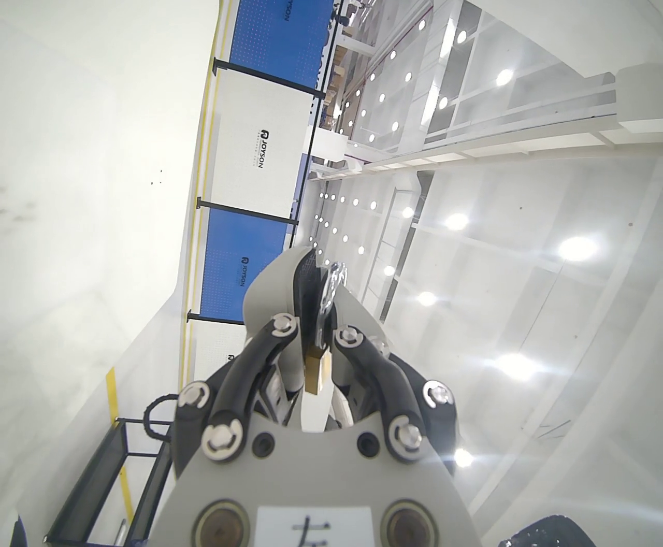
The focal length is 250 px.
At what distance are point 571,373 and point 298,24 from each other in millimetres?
7571

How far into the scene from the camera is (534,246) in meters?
5.187

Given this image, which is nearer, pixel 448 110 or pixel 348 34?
pixel 448 110

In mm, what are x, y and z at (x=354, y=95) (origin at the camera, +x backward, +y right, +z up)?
(-11031, 1477, 8146)

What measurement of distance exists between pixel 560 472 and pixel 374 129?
12336 mm

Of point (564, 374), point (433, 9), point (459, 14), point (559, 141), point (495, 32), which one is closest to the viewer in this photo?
point (559, 141)

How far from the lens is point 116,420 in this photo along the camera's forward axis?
5.792ft

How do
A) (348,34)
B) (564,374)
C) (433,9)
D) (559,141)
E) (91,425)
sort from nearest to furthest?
(91,425), (559,141), (564,374), (433,9), (348,34)

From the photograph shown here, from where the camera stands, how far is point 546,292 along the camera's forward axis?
16.736 ft

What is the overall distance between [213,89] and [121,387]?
9.621 feet

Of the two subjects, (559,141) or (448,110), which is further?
(448,110)

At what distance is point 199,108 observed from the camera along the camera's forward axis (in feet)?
1.519

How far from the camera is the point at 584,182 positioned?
4.005m

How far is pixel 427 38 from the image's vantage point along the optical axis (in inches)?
294.93

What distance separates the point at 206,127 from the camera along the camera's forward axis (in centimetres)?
259.2

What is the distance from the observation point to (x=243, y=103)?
101.48 inches

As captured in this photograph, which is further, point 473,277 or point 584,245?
point 473,277

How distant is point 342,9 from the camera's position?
92.33 inches

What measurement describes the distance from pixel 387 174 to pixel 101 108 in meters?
11.029

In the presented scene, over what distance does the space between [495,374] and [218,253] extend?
7.318m

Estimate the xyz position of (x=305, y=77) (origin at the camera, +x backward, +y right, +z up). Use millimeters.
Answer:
(-2530, -179, 2060)

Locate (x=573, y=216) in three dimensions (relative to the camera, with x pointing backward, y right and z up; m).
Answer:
(-4.311, 4.706, 1.062)

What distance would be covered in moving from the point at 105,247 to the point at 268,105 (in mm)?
2946
